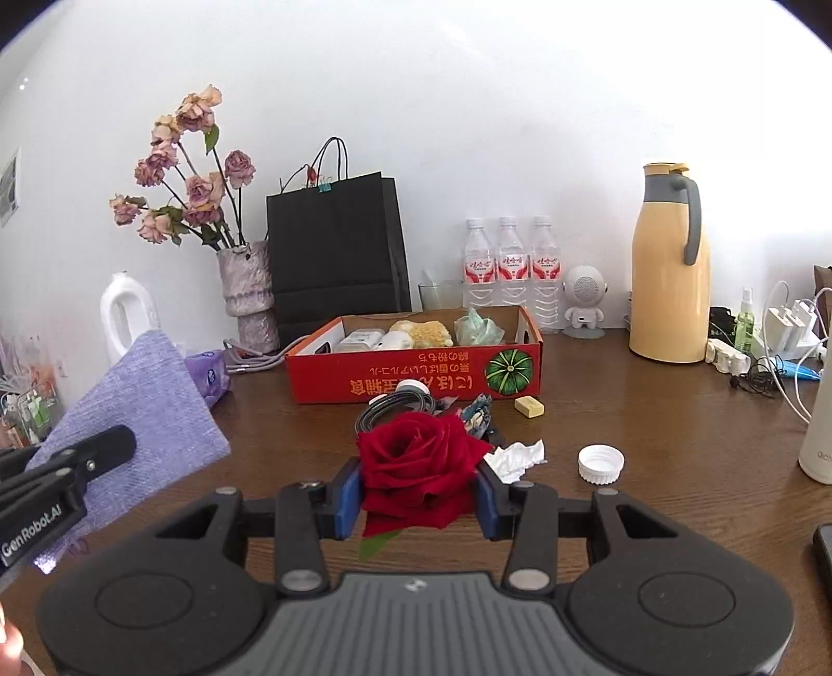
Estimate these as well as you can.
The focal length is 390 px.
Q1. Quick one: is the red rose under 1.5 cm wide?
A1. no

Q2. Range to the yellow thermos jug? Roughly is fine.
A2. It's 46 cm away.

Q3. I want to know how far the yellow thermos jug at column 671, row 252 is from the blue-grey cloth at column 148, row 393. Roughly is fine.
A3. 62 cm or so.

